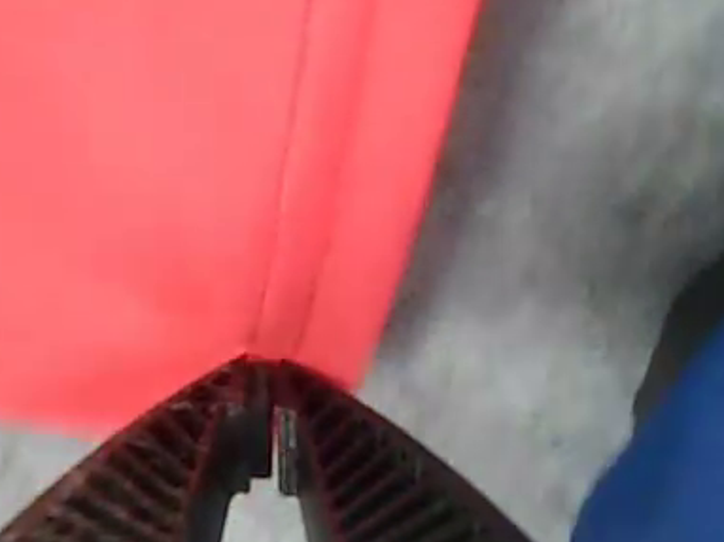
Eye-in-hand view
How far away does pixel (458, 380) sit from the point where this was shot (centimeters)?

15

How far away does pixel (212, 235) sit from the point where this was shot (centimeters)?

13

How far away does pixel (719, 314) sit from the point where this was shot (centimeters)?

13

